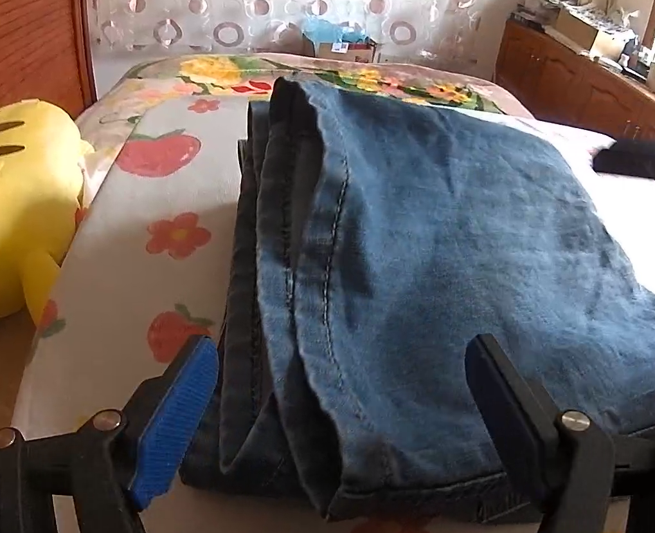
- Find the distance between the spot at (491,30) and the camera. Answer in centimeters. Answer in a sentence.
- The distance between the lens and the spot at (491,30) is 182.8 centimeters.
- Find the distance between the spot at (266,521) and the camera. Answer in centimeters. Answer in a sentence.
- The distance between the lens and the spot at (266,521) is 13.4 centimeters.
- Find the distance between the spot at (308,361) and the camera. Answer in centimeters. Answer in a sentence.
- The distance between the lens and the spot at (308,361) is 13.2 centimeters.
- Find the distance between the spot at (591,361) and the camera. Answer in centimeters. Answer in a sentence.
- The distance between the lens and the spot at (591,361) is 15.9 centimeters.
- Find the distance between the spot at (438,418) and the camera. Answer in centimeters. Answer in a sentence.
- The distance between the lens and the spot at (438,418) is 13.2 centimeters.
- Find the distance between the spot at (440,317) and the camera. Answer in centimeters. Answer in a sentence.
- The distance between the lens and the spot at (440,317) is 17.3 centimeters.
